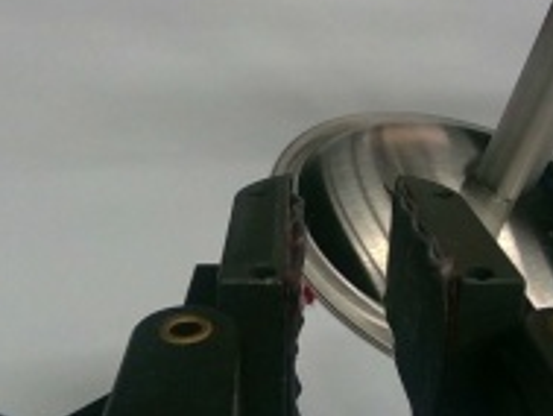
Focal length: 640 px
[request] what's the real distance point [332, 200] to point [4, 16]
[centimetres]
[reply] about 18 cm
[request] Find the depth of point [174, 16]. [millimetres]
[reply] about 322 mm
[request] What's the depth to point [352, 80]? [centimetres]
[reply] about 30 cm
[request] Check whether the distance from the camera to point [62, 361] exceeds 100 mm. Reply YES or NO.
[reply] YES
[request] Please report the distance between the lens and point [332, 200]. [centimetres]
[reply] about 21 cm
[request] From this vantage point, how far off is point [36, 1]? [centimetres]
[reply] about 31 cm
